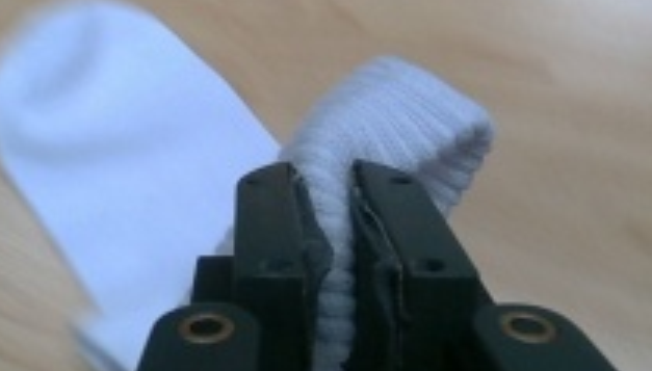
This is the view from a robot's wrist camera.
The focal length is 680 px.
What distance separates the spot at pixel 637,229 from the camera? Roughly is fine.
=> Its depth is about 0.21m.
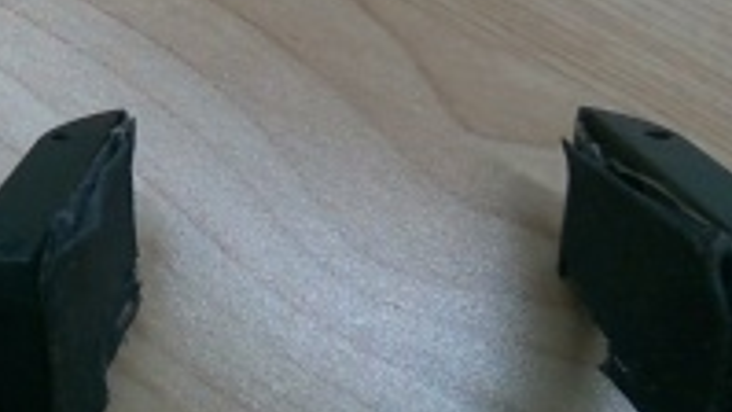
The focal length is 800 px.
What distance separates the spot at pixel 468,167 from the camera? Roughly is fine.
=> Its depth is about 0.12m.
